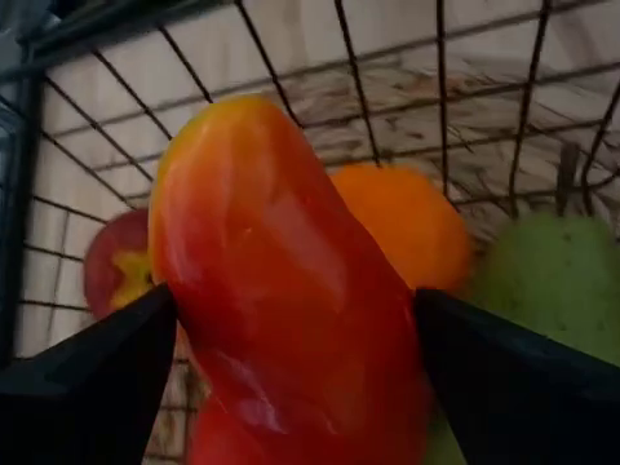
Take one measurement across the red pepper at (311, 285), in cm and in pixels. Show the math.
True size ≈ 5.3 cm
Edge pixels: (199, 363), (373, 243)
Size in the image = sqrt((373 - 199)^2 + (363 - 243)^2) = 211 px
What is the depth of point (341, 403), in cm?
9.5
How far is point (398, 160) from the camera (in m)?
0.222
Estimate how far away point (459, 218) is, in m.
0.150
